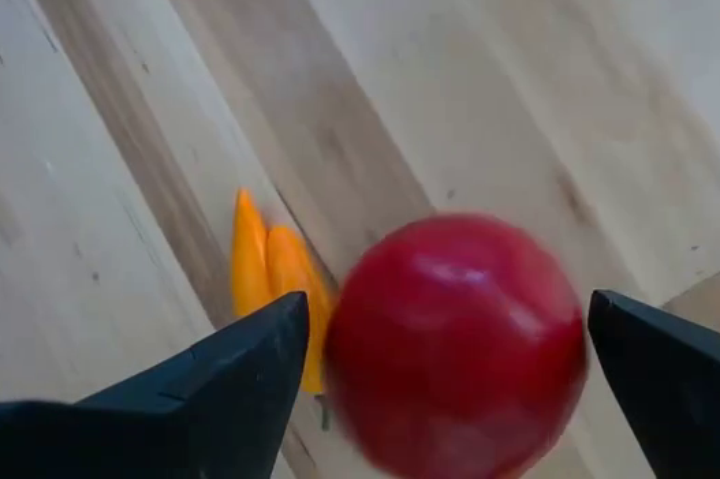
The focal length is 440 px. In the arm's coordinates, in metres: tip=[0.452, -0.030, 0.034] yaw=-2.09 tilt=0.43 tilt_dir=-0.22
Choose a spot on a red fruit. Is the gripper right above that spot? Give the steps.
Red fruit: at (457, 345)
Spot straight below the gripper: (458, 310)
Error right in the picture ≈ -0.001 m
Error up in the picture ≈ -0.005 m
Picture right, in the arm's axes = (cos(yaw), sin(yaw)) = (cos(-2.09), sin(-2.09)) = (-0.496, -0.868)
Picture up, in the arm's axes = (-sin(yaw), cos(yaw)) = (0.868, -0.496)
Move = error right * picture right + error up * picture up = -0.001 * (-0.496, -0.868) + (-0.005) * (0.868, -0.496) = (-0.004, 0.003) m
Target = tip + move = (0.452, -0.030) + (-0.004, 0.003) = (0.448, -0.027) m
Distance to move = sqrt((-0.004)^2 + 0.003^2) = 0.005 m
Lined up (within 0.02 m)? 0.005 < 0.02, so yes
